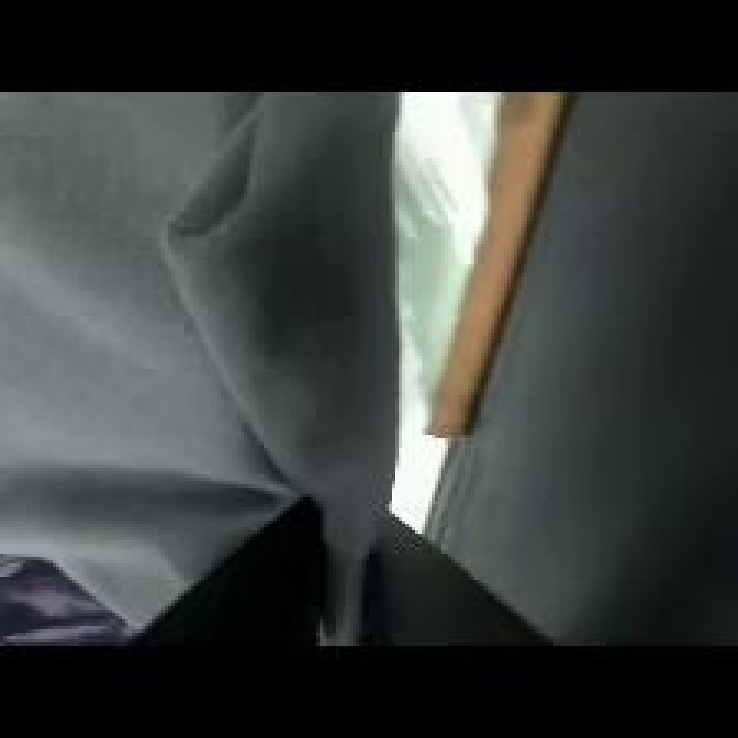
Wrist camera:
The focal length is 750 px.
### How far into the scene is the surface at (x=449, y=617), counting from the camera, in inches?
4.1 in

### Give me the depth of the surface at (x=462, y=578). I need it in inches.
4.8 in

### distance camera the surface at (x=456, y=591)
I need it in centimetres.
11.5 cm

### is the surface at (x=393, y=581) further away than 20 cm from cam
no

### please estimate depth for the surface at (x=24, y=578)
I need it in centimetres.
42.8 cm

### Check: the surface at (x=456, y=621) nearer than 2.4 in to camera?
no

